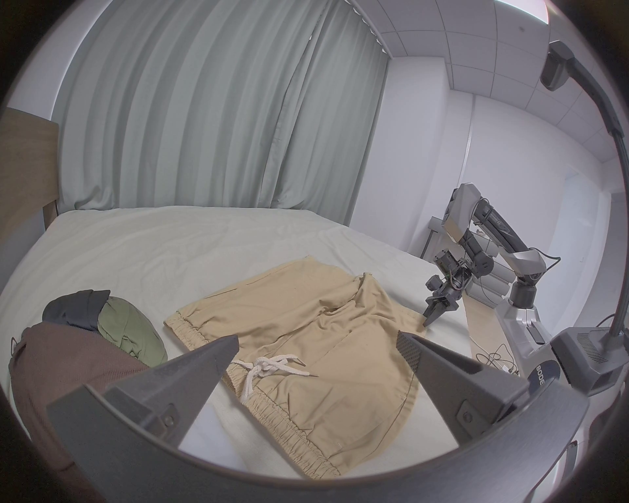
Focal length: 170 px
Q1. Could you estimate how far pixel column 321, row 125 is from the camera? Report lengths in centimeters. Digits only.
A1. 133.5

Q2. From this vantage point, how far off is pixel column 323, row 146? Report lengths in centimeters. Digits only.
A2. 147.9

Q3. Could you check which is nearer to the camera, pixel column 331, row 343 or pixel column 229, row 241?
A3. pixel column 331, row 343

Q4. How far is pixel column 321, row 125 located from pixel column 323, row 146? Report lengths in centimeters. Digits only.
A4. 20.8

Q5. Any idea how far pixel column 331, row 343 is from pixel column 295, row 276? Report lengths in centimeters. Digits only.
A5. 20.4

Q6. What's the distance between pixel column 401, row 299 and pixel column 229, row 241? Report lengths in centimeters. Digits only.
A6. 62.3

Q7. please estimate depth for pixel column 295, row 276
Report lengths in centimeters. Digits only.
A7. 44.5

